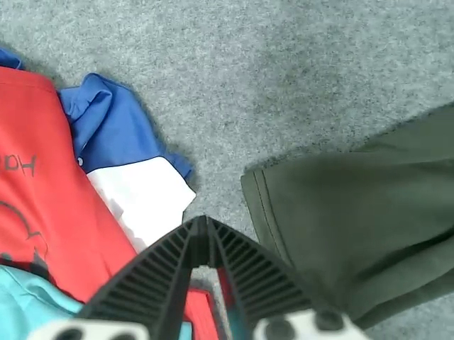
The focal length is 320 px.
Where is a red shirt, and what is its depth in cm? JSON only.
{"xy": [42, 184], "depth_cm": 23.9}
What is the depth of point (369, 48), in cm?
26.9
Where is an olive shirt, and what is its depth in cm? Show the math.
Position in the image: (355, 213)
Opposite edges: (349, 152), (401, 311)
Apparent size = √((401 - 349)² + (311 - 152)²) = 167 px
True size ≈ 13.4 cm
Distance from the camera = focal length × true size / apparent size = 320 × 13.4 / 167 = 25.7 cm
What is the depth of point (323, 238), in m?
0.264
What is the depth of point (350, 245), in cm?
26.2
